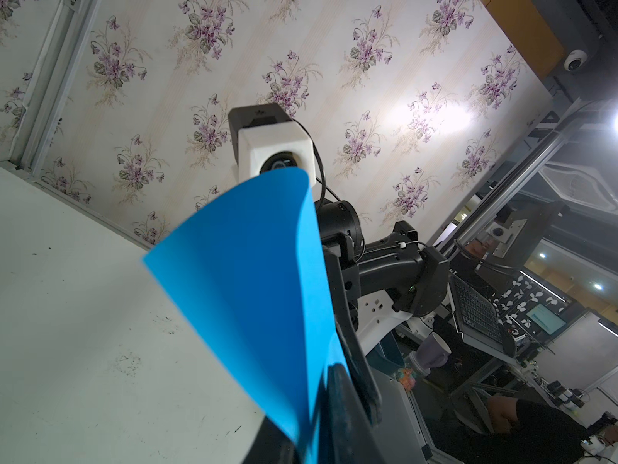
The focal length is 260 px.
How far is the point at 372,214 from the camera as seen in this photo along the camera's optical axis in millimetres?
810

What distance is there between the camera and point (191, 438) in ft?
1.388

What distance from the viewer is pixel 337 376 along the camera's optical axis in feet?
0.272

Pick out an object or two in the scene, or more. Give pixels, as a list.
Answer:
- paper (259, 280)

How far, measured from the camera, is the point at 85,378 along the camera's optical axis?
395 mm

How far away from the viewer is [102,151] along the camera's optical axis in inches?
26.54

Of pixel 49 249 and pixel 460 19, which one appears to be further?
pixel 460 19

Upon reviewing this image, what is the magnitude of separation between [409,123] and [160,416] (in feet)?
2.688

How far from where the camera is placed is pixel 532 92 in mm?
723

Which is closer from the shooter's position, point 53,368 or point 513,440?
point 53,368

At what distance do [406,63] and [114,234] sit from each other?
83.6cm

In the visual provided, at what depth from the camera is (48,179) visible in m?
0.686

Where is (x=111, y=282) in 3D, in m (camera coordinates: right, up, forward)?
(-0.399, -0.096, 0.536)

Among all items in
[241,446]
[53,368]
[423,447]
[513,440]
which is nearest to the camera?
[53,368]

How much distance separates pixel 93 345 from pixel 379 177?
0.728 meters

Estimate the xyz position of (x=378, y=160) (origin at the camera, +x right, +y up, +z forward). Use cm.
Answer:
(20.4, 19.5, 75.1)

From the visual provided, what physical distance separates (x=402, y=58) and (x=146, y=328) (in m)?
0.829

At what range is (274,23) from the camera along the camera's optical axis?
2.006 feet
